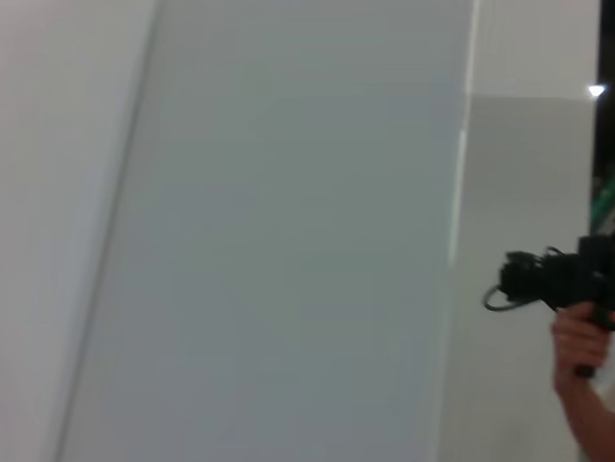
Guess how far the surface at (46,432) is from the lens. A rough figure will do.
That's 31 in.
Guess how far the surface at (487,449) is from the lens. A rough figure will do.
That's 66 in.
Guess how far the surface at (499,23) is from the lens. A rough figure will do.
That's 77 in.
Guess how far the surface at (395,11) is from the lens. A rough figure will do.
That's 37 in.
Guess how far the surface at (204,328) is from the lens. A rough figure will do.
That's 33 in.
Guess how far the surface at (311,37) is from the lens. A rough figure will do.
That's 37 in.
